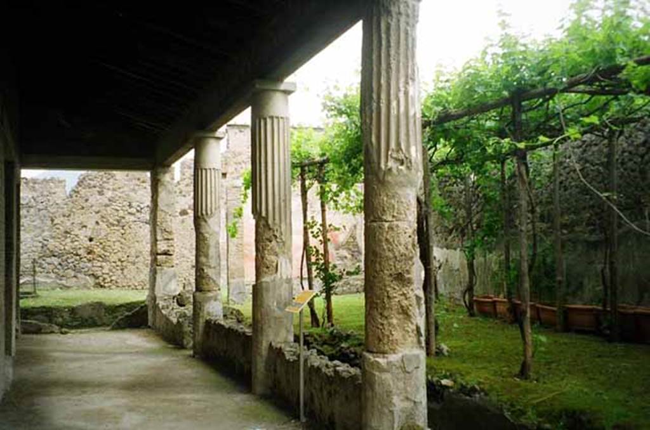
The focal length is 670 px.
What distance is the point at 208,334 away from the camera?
10.1m

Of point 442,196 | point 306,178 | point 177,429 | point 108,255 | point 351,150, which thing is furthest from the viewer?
point 108,255

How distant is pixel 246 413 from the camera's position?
21.9 feet

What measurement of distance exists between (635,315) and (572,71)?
492 cm

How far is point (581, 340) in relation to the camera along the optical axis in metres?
10.2

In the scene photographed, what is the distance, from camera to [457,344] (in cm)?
1009

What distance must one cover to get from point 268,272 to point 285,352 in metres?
0.95

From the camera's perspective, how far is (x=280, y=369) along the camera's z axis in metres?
7.11

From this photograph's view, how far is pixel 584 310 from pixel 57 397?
316 inches

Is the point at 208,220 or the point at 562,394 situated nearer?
the point at 562,394

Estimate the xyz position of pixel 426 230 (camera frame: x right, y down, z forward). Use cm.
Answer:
(134, 21, 881)

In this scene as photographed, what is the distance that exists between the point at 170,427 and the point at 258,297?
175 centimetres

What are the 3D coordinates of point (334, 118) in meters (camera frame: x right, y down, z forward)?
(0.14, -1.43, 9.85)

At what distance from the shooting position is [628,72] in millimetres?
5711

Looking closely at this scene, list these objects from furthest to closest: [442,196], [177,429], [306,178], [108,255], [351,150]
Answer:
[108,255] > [442,196] > [306,178] > [351,150] > [177,429]

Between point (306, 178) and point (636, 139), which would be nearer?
point (636, 139)

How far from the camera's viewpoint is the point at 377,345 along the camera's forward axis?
4574 millimetres

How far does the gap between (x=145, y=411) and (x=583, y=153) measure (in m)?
8.34

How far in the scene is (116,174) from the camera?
20562 mm

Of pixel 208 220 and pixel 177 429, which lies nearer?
pixel 177 429

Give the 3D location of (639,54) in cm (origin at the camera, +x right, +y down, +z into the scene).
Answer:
(284, -145, 602)

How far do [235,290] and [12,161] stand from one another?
9.81 metres

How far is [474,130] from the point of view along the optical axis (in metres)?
8.44
